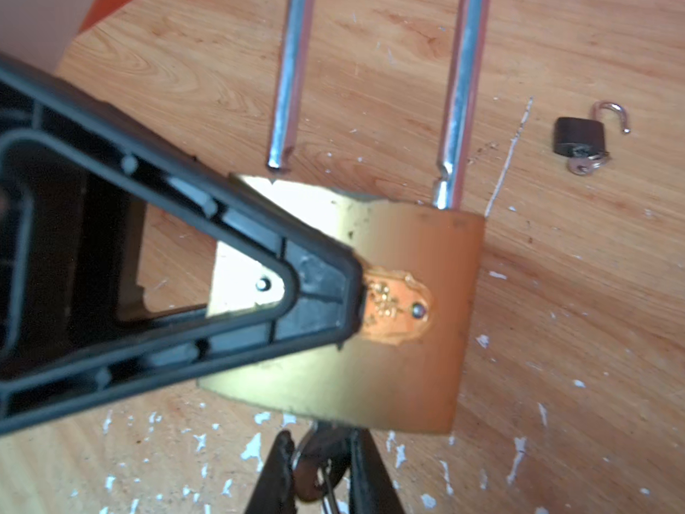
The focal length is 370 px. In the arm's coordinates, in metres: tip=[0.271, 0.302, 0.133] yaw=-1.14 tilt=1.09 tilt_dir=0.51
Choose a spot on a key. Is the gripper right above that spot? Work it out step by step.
Key: at (314, 474)
Spot straight below the gripper: (318, 446)
Offset right in the picture ≈ 0.002 m
Offset up in the picture ≈ -0.008 m
Picture right, in the arm's axes = (cos(yaw), sin(yaw)) = (cos(-1.14), sin(-1.14)) = (0.418, -0.909)
Picture up, in the arm's axes = (-sin(yaw), cos(yaw)) = (0.909, 0.418)
Move = offset right · picture right + offset up · picture up = 0.002 · (0.418, -0.909) + (-0.008) · (0.909, 0.418) = (-0.006, -0.005) m
New position = tip + move = (0.271, 0.302) + (-0.006, -0.005) = (0.265, 0.297) m
Length of the move = √((-0.006)² + (-0.005)²) = 0.008 m
Lined up (within 0.02 m)? 0.008 < 0.02, so yes
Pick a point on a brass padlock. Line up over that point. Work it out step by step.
Brass padlock: at (412, 374)
Spot straight below the gripper: (318, 446)
Offset right in the picture ≈ 0.024 m
Offset up in the picture ≈ 0.009 m
Picture right, in the arm's axes = (cos(yaw), sin(yaw)) = (cos(-1.14), sin(-1.14)) = (0.418, -0.909)
Picture up, in the arm's axes = (-sin(yaw), cos(yaw)) = (0.909, 0.418)
Move = offset right · picture right + offset up · picture up = 0.024 · (0.418, -0.909) + 0.009 · (0.909, 0.418) = (0.018, -0.018) m
New position = tip + move = (0.271, 0.302) + (0.018, -0.018) = (0.289, 0.284) m
Length of the move = √(0.018² + (-0.018)²) = 0.025 m
Lined up before the move (within 0.02 m)? 0.025 ≥ 0.02, so no
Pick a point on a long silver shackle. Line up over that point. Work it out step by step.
Long silver shackle: at (464, 62)
Spot straight below the gripper: (318, 446)
Offset right in the picture ≈ 0.042 m
Offset up in the picture ≈ 0.060 m
Picture right, in the arm's axes = (cos(yaw), sin(yaw)) = (cos(-1.14), sin(-1.14)) = (0.418, -0.909)
Picture up, in the arm's axes = (-sin(yaw), cos(yaw)) = (0.909, 0.418)
Move = offset right · picture right + offset up · picture up = 0.042 · (0.418, -0.909) + 0.060 · (0.909, 0.418) = (0.072, -0.013) m
New position = tip + move = (0.271, 0.302) + (0.072, -0.013) = (0.343, 0.289) m
Length of the move = √(0.072² + (-0.013)²) = 0.073 m
Lined up before the move (within 0.02 m)? 0.073 ≥ 0.02, so no
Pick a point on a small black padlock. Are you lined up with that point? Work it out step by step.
Small black padlock: at (578, 136)
Spot straight below the gripper: (318, 446)
Offset right in the picture ≈ 0.177 m
Offset up in the picture ≈ 0.197 m
Picture right, in the arm's axes = (cos(yaw), sin(yaw)) = (cos(-1.14), sin(-1.14)) = (0.418, -0.909)
Picture up, in the arm's axes = (-sin(yaw), cos(yaw)) = (0.909, 0.418)
Move = offset right · picture right + offset up · picture up = 0.177 · (0.418, -0.909) + 0.197 · (0.909, 0.418) = (0.253, -0.079) m
New position = tip + move = (0.271, 0.302) + (0.253, -0.079) = (0.524, 0.223) m
Length of the move = √(0.253² + (-0.079)²) = 0.265 m
Lined up (within 0.02 m)? 0.265 ≥ 0.02, so no
